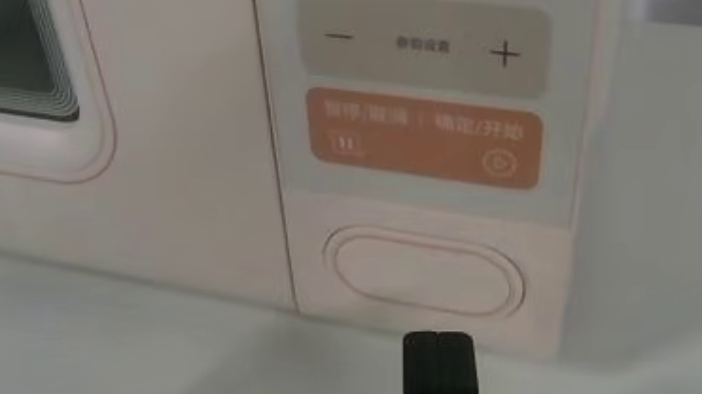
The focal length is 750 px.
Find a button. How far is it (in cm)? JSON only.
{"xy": [411, 269], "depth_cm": 21.0}
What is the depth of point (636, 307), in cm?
25.3
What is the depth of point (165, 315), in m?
0.253
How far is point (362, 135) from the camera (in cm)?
18.9
